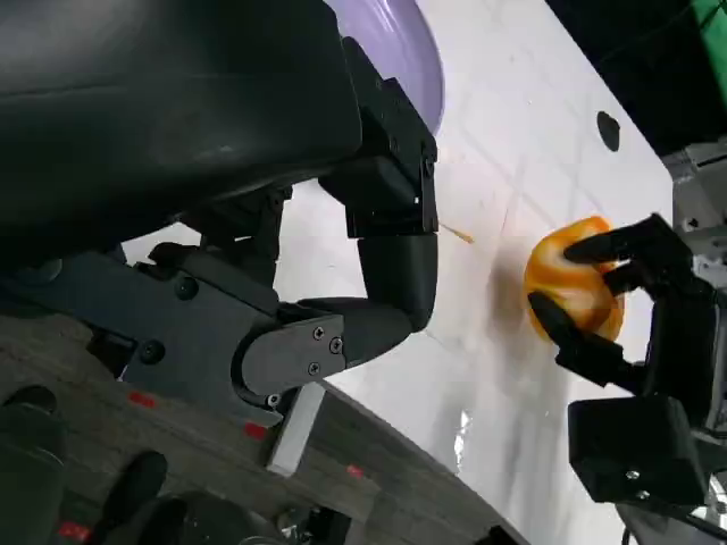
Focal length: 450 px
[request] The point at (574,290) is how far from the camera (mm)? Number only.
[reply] 312
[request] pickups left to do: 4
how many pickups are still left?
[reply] 4 pickups
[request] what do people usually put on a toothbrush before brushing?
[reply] toothpaste
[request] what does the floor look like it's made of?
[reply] wood-look planks
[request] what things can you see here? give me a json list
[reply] ["black robot gripper", "orange and white rounded object", "purple dish", "white table", "floor with red marks"]
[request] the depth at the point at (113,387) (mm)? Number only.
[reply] 854
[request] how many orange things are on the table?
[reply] there's one orange thing on the table.
